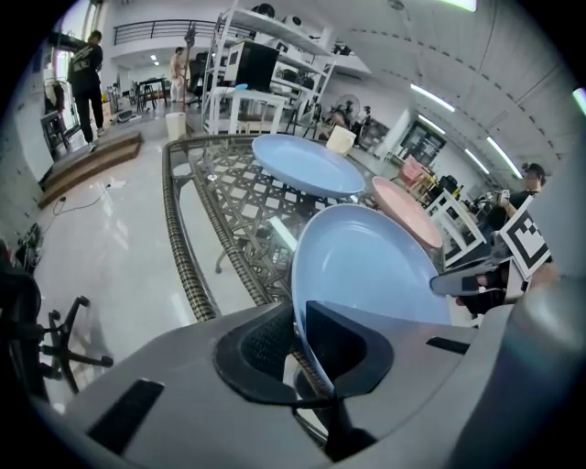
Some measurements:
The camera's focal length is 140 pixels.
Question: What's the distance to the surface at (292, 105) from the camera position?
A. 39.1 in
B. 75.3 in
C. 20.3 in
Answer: B

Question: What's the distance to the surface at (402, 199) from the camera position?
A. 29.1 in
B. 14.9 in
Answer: B

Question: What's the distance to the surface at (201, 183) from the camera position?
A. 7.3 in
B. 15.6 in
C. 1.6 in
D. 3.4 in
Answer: A

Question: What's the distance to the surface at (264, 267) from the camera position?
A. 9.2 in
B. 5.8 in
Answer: B

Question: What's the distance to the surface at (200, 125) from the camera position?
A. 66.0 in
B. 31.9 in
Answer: A

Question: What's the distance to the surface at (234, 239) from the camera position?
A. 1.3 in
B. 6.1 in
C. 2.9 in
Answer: B

